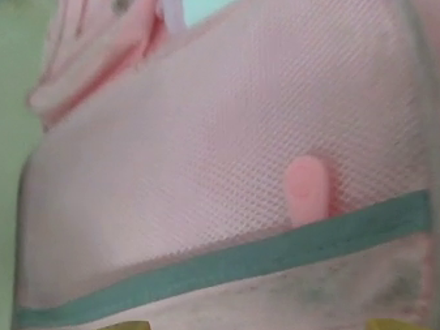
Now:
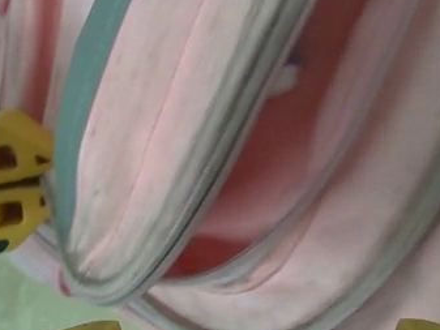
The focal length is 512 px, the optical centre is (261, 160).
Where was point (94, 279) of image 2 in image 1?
moved
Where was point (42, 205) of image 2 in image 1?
out of view
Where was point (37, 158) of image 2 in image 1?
out of view
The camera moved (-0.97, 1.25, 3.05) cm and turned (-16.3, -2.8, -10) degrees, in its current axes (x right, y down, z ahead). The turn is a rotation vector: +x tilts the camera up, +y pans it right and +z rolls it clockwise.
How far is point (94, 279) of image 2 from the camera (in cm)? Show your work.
In image 1: it moved, so can't triangulate
Depth ≈ 15.3 cm
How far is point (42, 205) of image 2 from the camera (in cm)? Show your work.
In image 1: out of view, so can't triangulate
Depth ≈ 20.4 cm
